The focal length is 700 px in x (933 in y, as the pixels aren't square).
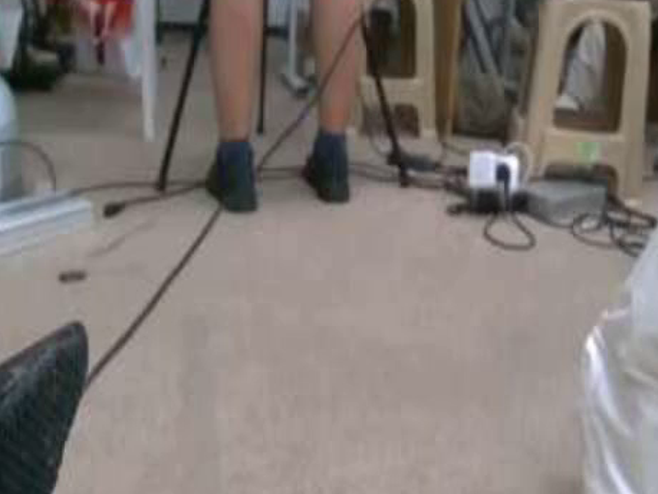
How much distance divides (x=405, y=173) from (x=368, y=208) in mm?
250

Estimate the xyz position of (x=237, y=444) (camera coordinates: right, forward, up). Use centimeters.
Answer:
(-12.5, 95.6, -20.5)

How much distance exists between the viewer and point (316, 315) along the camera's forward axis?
1290 millimetres

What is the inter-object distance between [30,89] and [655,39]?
2.185 m

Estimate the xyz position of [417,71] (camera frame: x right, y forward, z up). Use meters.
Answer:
(0.288, 2.335, 0.423)

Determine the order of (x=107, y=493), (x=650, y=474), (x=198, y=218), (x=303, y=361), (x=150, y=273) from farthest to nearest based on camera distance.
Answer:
1. (x=198, y=218)
2. (x=150, y=273)
3. (x=303, y=361)
4. (x=107, y=493)
5. (x=650, y=474)

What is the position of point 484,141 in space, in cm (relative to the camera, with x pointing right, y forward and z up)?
(52.8, 240.8, 26.3)

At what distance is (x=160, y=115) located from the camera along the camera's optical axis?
2325mm

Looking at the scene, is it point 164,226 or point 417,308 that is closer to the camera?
point 417,308

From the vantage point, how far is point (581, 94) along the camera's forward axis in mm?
2051

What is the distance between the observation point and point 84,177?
6.042 ft

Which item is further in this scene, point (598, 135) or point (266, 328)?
point (598, 135)

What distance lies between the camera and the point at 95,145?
2.087 metres

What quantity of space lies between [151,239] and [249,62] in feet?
1.266

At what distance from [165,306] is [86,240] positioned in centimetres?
32.7

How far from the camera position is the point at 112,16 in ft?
8.453

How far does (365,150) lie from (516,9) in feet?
2.533

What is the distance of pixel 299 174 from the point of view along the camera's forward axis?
1.981 m

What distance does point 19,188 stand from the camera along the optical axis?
1.524 m

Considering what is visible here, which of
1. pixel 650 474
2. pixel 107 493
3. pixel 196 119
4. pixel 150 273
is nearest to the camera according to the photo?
pixel 650 474

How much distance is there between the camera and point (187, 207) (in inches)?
67.28

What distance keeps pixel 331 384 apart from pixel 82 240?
68.7 cm
